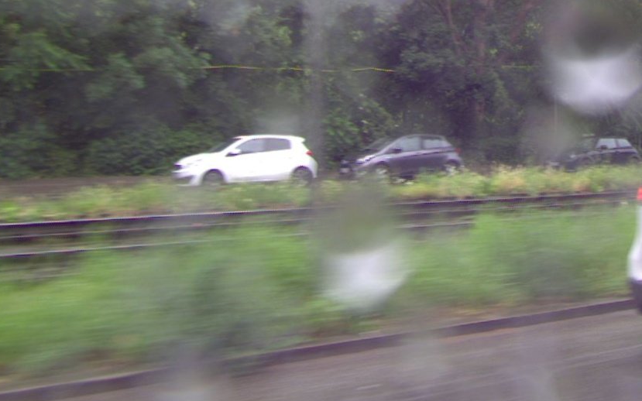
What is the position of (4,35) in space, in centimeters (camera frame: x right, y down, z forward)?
(-1027, -529, 2702)

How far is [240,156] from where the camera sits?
21.1 metres

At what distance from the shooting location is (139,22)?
937 inches

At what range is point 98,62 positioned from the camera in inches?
949

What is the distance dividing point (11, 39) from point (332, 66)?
34.9ft

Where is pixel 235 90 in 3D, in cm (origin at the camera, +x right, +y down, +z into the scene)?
(-287, -368, 2702)

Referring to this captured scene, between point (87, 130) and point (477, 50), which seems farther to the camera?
point (477, 50)

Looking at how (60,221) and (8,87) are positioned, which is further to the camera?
(8,87)

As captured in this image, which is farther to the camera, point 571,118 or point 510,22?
point 571,118

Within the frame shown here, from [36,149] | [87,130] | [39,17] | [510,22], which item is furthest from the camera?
[510,22]

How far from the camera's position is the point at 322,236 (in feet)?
20.1

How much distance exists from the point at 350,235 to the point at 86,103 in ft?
68.1

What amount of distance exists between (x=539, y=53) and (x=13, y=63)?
2151cm

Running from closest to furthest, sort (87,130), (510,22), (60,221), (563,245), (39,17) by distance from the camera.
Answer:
(563,245) → (60,221) → (39,17) → (87,130) → (510,22)

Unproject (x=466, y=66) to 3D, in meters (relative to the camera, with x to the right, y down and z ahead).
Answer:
(5.63, -4.94, 28.95)

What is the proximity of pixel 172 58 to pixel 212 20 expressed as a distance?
4.04 m

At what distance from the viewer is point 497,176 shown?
52.3 ft

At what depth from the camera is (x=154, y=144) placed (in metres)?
25.1

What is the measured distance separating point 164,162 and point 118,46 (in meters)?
4.93

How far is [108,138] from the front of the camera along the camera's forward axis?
2455 centimetres

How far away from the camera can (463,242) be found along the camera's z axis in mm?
6774

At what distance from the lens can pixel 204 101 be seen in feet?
90.7

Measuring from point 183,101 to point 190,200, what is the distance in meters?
13.9
